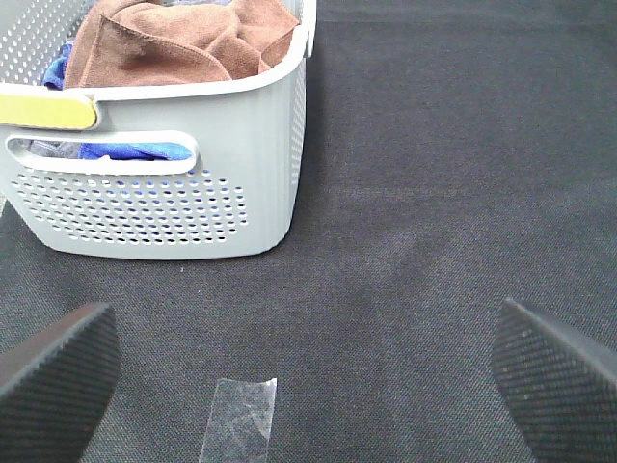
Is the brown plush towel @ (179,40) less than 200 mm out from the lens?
Nope.
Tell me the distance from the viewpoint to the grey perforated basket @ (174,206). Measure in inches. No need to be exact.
Around 14 in.
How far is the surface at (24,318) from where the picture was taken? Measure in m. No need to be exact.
Around 0.39 m.
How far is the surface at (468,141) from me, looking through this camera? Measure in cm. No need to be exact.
Around 53 cm.
